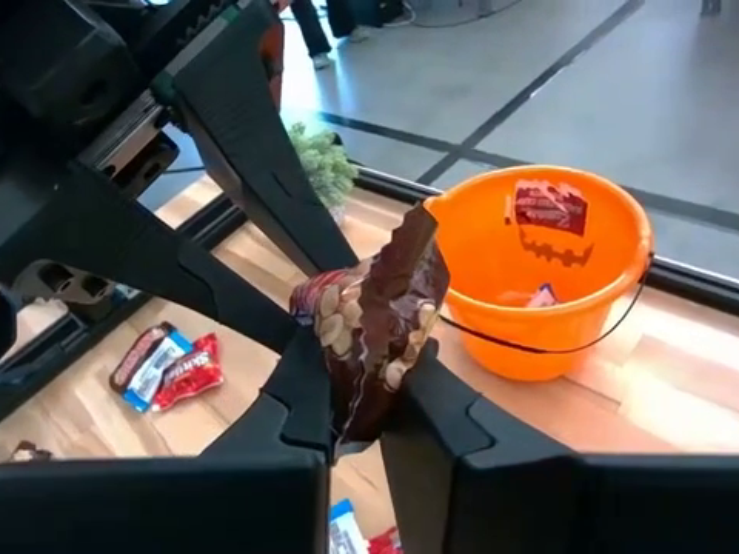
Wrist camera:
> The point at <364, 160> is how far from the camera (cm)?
237.2
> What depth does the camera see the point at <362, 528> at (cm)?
39.6
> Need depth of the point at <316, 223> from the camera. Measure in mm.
117
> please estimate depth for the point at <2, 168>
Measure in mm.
93
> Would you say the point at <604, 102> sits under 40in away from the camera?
nope
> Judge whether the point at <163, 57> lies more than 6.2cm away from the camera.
yep
